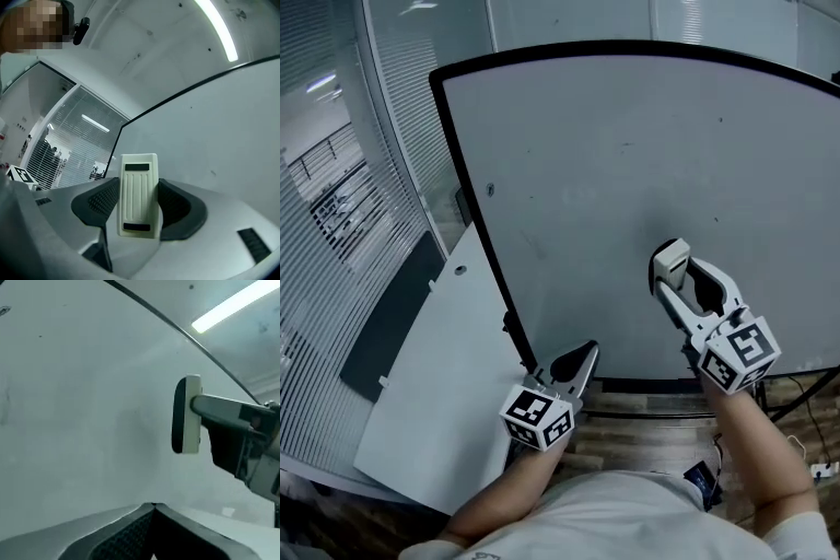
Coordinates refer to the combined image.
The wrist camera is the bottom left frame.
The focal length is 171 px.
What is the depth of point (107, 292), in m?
0.31
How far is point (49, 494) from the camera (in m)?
0.17
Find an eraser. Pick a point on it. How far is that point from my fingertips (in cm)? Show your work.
Where the fingertips would meet: at (163, 497), depth ≈ 11.0 cm
Eraser: at (185, 416), depth ≈ 22.5 cm
Ahead = object depth - fingertip depth = 22.5 - 11.0 = 11.5 cm
Right of the fingertips ≈ 3.8 cm
Down from the fingertips ≈ -5.6 cm
Straight-line distance = √(ahead² + right² + down²) = √(11.5² + 3.8² + (-5.6)²) = 13.3 cm
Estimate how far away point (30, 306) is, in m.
0.20
